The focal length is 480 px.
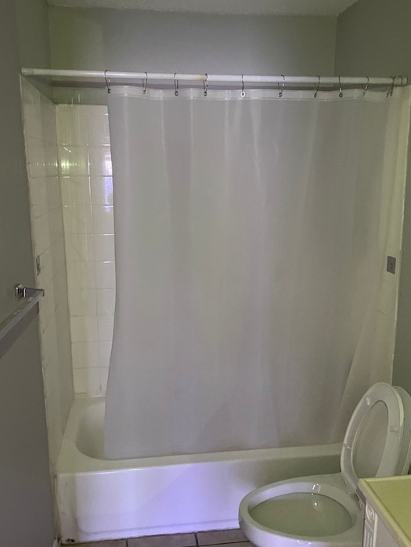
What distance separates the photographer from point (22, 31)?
1.73 metres

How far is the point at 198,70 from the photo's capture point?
2492 mm

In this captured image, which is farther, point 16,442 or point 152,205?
point 152,205

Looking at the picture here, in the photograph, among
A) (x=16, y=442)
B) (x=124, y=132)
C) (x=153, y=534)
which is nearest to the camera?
(x=16, y=442)

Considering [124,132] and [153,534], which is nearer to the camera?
[124,132]

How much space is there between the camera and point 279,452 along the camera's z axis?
2.14 metres

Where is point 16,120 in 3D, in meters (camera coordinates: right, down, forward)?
(-0.63, -0.51, 1.58)

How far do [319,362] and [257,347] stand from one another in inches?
11.5

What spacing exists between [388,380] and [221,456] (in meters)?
0.81

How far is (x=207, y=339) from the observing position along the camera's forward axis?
2.05 m

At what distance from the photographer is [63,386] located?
234 cm

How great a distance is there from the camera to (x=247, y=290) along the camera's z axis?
6.61 feet

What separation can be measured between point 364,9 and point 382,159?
79cm

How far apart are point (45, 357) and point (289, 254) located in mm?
1076

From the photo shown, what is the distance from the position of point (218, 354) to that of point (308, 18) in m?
1.79

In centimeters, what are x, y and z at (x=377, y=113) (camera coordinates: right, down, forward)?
(69, -64, 194)

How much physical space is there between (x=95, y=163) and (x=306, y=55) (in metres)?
1.25

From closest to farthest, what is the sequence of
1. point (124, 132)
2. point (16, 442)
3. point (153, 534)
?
1. point (16, 442)
2. point (124, 132)
3. point (153, 534)

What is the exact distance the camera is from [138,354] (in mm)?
2006

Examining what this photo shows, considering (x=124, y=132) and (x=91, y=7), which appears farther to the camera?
(x=91, y=7)

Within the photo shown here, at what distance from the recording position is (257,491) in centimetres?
180

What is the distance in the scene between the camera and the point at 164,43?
2.43 metres

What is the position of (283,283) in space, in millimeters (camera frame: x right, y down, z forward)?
(325, 43, 2028)
